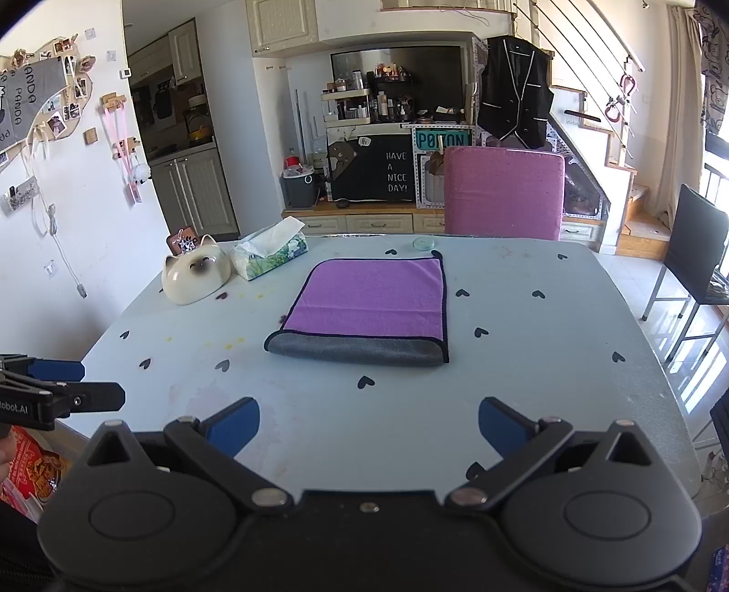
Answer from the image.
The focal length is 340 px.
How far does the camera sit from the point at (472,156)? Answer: 1.755 m
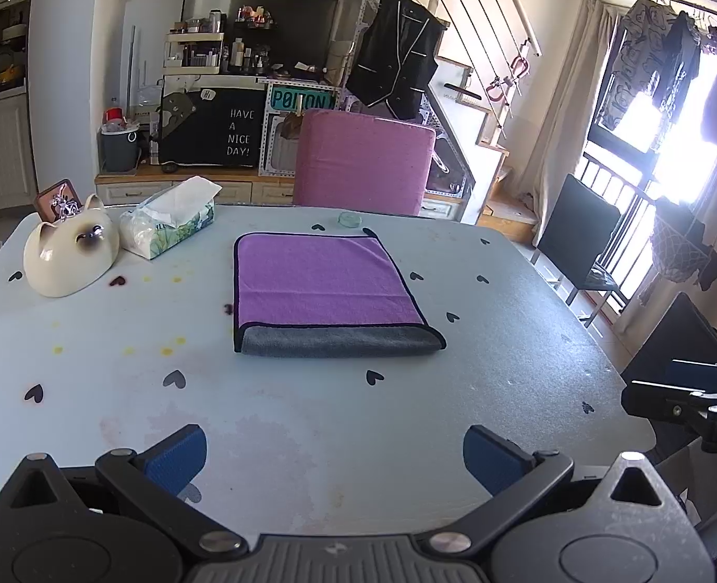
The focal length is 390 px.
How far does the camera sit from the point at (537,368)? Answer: 0.597 m
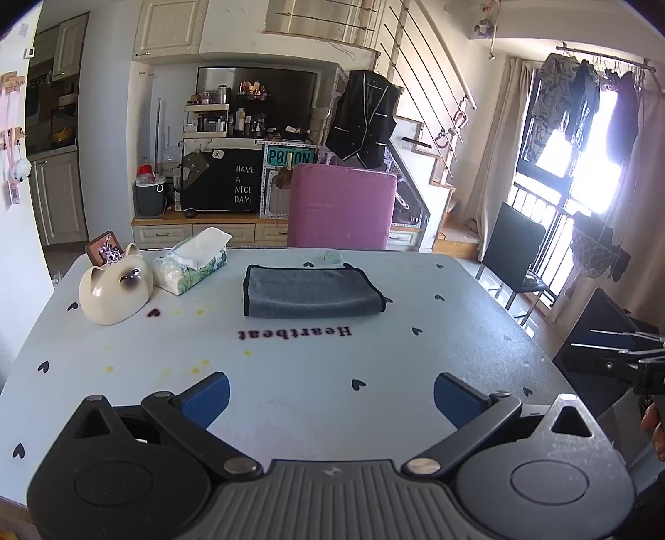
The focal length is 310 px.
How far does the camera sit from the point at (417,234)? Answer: 2.682 m
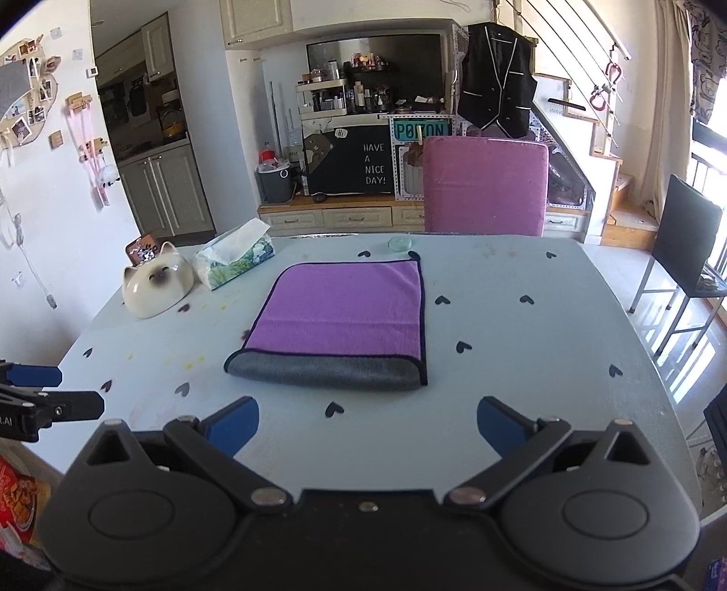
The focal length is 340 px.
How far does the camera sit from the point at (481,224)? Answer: 1.929 m
